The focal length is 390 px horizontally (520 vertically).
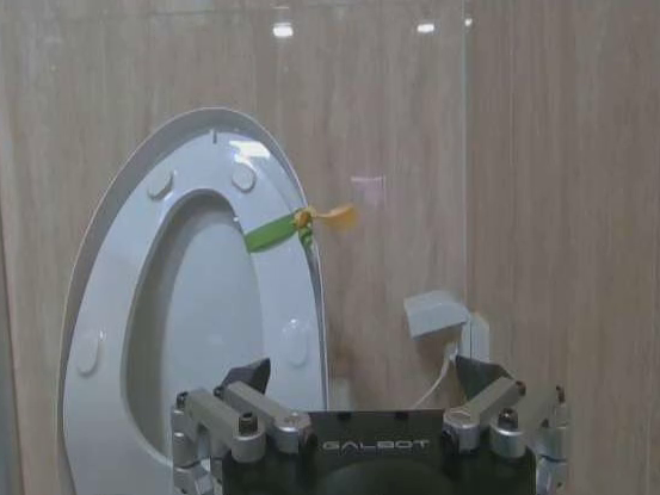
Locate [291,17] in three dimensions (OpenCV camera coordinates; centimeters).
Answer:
(-8.4, -37.6, 84.5)

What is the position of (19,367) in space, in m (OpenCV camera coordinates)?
(-0.704, 0.205, 0.903)

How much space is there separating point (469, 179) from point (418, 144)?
0.125 m

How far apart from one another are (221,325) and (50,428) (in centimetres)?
58.4

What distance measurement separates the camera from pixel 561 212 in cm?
45.1

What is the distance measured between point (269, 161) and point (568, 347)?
449 millimetres

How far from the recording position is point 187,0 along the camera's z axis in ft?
2.790

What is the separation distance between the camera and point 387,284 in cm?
86.7

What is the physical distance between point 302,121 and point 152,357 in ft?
1.568

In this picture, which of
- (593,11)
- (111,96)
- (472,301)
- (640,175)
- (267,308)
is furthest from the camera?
(111,96)

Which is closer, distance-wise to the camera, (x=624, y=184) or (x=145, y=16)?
(x=624, y=184)

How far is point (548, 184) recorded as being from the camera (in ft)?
1.582

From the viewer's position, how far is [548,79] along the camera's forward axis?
0.483 m

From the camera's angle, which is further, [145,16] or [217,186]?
[145,16]

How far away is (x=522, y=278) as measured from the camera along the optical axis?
563mm

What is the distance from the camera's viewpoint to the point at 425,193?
85.4 centimetres

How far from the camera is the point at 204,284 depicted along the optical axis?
61.5 centimetres

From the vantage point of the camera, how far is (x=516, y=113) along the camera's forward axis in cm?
57.9

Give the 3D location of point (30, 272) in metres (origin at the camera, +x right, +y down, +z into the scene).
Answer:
(-0.682, 0.043, 0.906)

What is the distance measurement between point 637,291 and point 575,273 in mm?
96

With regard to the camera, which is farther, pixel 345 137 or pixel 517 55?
pixel 345 137

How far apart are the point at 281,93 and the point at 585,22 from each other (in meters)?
0.603

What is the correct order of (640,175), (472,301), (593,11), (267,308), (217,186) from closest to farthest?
(640,175), (593,11), (267,308), (217,186), (472,301)
